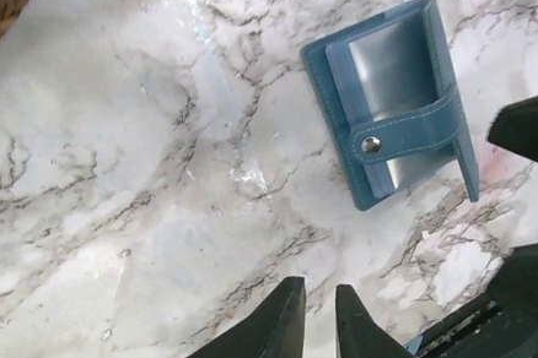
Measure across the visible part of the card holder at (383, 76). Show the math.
Real size: about 10.0 cm
Edge pixels: (367, 20), (408, 185)
Size in pixels = sqrt((408 - 367)^2 + (185 - 20)^2) = 170 px
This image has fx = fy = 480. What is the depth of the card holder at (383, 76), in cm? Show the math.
Depth = focal length * real size / size in pixels = 480 * 10.0 / 170 = 28.2 cm
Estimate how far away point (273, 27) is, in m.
0.249
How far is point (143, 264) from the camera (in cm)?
24.6
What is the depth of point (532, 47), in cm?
34.2
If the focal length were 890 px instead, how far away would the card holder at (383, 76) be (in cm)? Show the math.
Depth = focal length * real size / size in pixels = 890 * 10.0 / 170 = 52.4 cm
